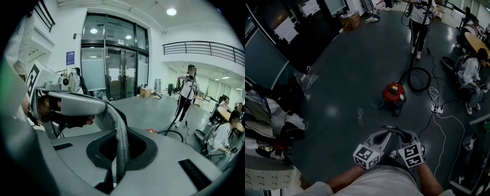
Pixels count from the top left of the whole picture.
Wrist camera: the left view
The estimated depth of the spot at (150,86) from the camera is 138 inches.
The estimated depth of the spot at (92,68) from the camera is 80 inches.
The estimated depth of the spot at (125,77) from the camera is 110 inches.
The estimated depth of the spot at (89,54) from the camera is 69 inches.
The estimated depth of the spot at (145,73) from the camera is 130 inches.
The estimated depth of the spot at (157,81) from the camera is 139 inches.
